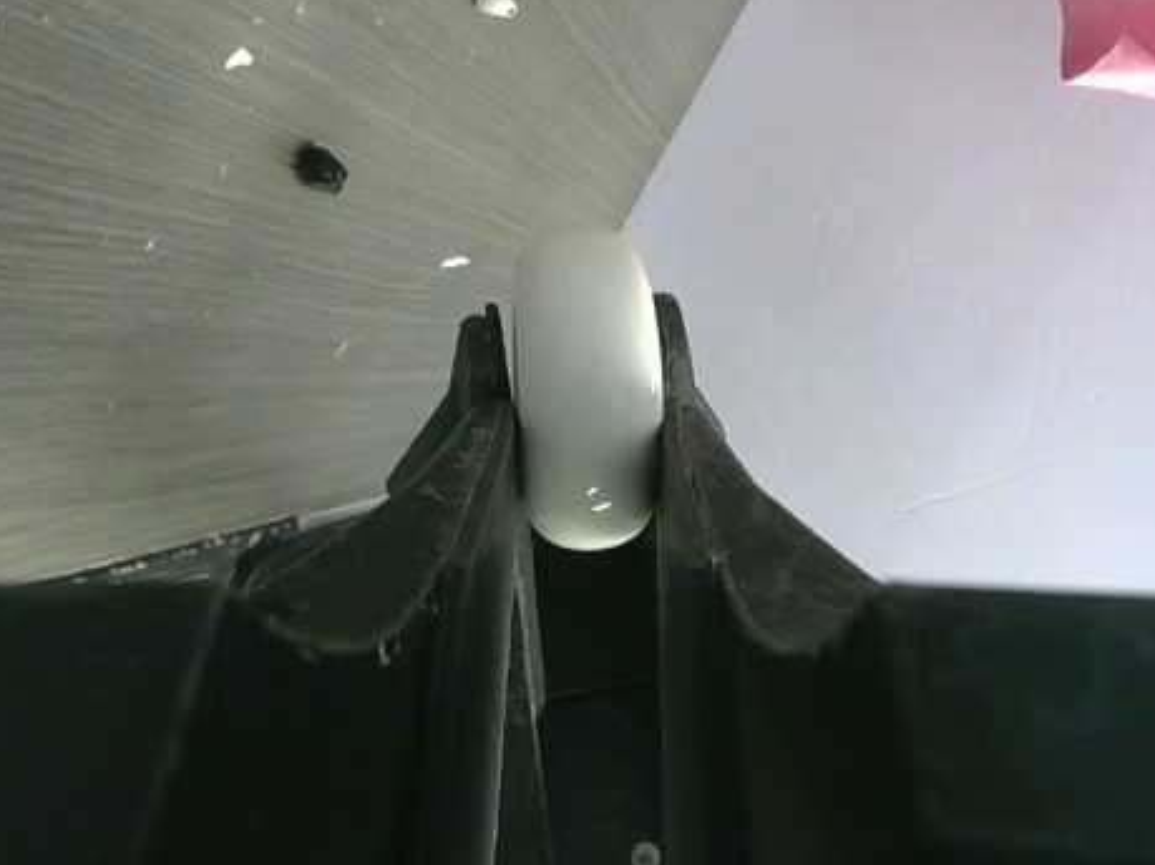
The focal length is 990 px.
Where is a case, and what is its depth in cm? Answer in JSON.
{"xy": [587, 380], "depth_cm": 13.1}
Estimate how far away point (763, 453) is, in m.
0.797
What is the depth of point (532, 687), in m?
0.170
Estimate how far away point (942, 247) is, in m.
0.775
